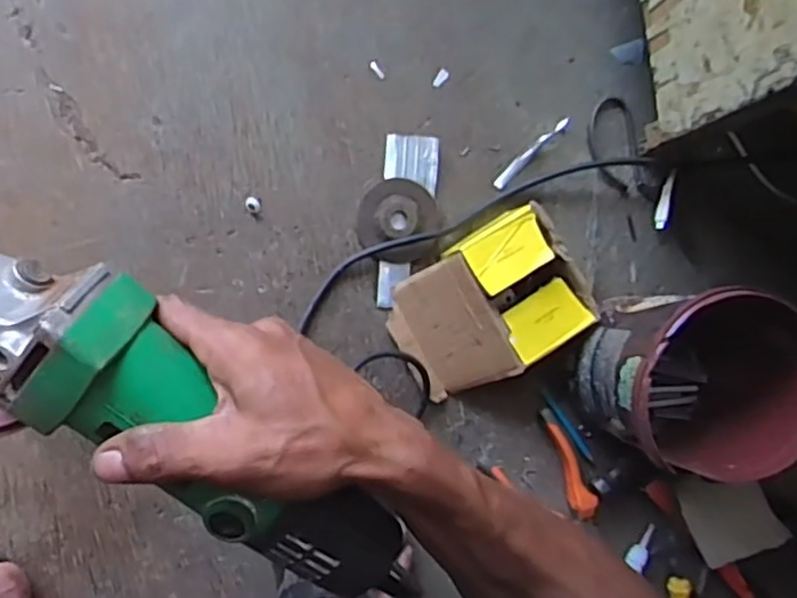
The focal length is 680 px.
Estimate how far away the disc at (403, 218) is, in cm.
60.9
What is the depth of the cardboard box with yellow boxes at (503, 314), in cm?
59.7
